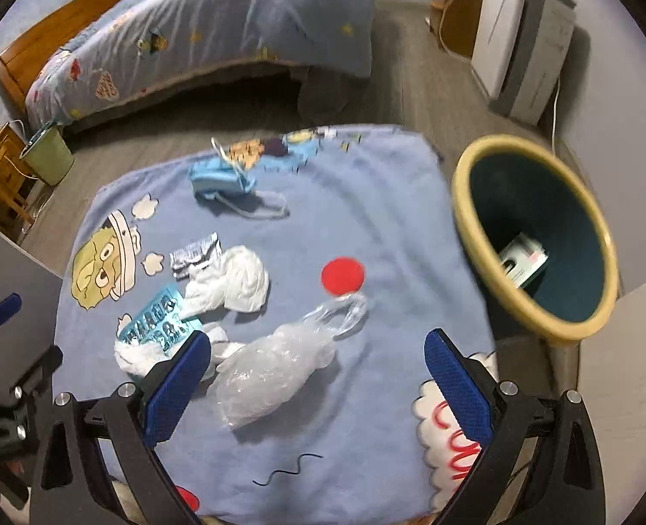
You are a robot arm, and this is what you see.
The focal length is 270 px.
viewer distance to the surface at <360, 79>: 63.7 cm
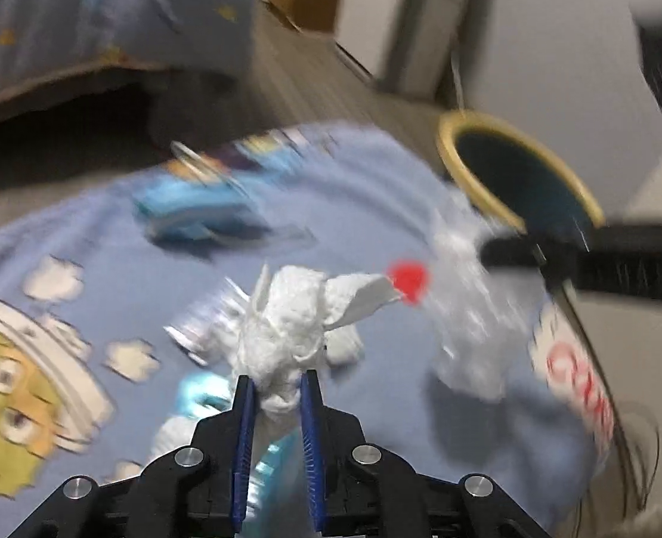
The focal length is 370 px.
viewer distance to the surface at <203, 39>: 52.5 cm
